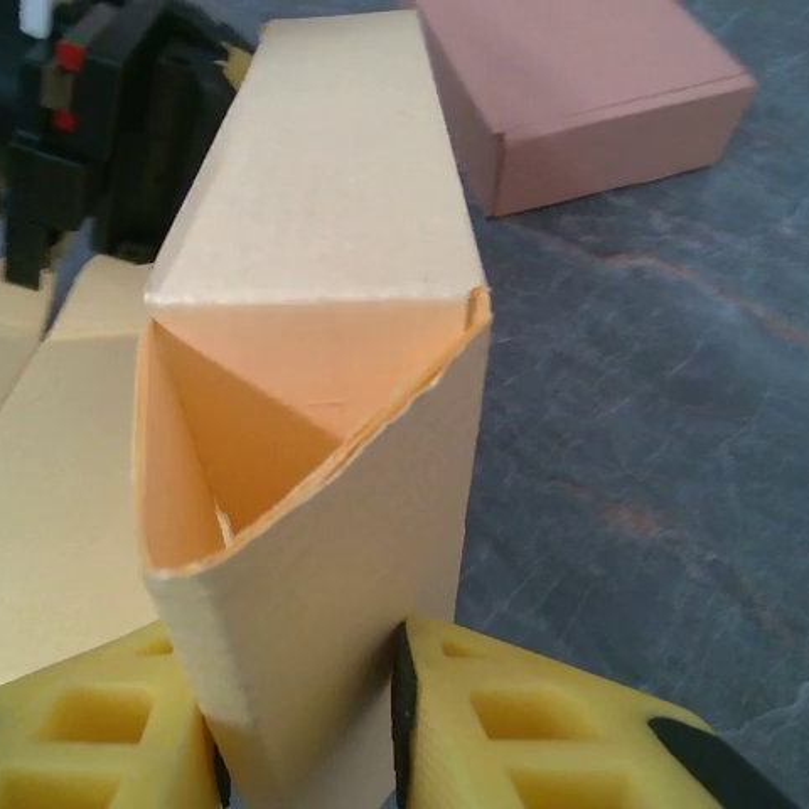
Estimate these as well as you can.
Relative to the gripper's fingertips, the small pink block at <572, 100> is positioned 10 cm right, 7 cm up and 22 cm forward.
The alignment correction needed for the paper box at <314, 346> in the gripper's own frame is 0 cm left and 4 cm up.
